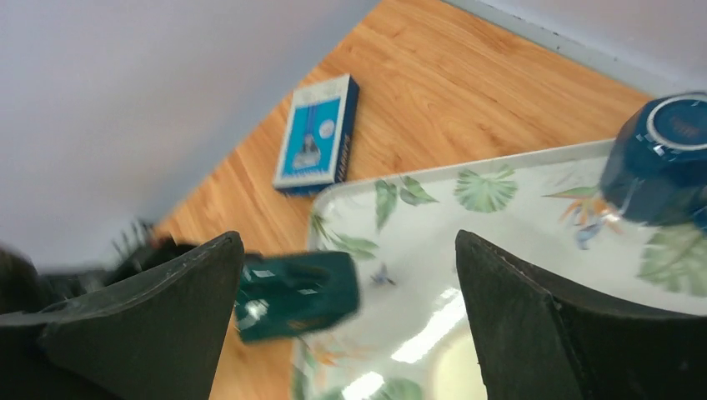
Tapping the blue mug on its right edge sends it which way, toward the centre or away from the centre of the image?
Toward the centre
With x increasing rightward, is the step dx from the leaf-print tray seen at x=521, y=199 to the image centre positive?
No
